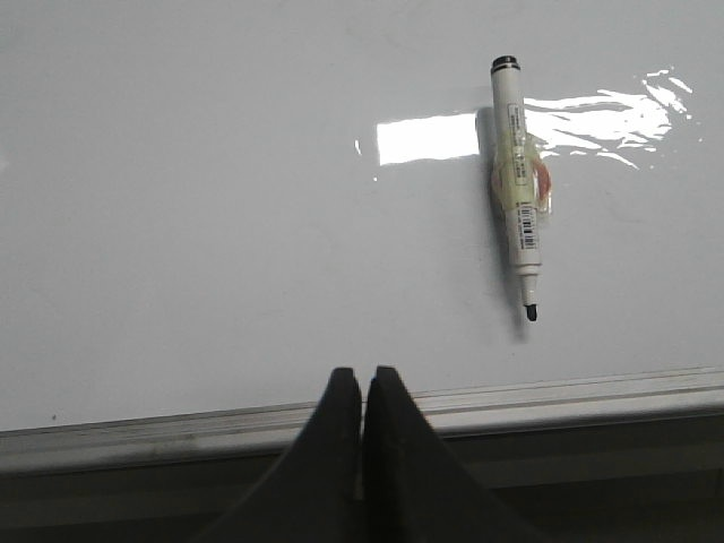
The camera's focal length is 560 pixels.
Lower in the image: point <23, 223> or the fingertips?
the fingertips

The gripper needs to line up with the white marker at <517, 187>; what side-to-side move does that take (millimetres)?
80 mm right

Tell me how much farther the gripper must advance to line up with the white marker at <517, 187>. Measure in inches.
6.9 in

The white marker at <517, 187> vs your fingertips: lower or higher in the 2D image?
higher

